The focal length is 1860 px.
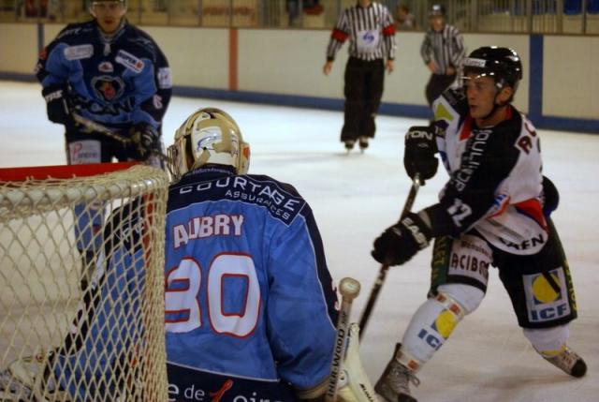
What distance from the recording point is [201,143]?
12.9ft

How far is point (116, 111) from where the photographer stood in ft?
27.1

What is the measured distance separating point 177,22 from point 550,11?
8882 millimetres

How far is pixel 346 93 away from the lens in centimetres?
1665

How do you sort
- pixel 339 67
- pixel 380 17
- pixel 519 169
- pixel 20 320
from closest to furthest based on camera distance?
pixel 20 320 < pixel 519 169 < pixel 380 17 < pixel 339 67

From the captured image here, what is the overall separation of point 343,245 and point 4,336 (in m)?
6.58

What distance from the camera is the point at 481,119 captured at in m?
5.55

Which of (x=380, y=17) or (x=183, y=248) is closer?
(x=183, y=248)

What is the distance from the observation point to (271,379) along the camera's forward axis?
3.59 m

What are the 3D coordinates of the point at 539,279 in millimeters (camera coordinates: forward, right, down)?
(5745, 741, 243)

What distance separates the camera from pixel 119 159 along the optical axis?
8539 millimetres

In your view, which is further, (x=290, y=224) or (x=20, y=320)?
(x=290, y=224)

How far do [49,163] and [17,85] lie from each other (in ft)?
47.1

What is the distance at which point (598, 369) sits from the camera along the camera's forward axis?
638 cm

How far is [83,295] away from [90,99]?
212 inches

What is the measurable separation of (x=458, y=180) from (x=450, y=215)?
0.39 feet

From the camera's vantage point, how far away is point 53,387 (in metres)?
3.09

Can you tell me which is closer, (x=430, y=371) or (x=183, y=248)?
(x=183, y=248)

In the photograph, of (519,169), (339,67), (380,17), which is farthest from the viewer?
(339,67)

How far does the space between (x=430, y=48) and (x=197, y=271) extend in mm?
14768

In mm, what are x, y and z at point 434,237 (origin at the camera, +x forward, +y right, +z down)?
(5462, 397, 107)

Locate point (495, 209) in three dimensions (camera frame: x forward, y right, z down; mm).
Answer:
(5431, 572, 25)

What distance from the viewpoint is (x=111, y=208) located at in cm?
301
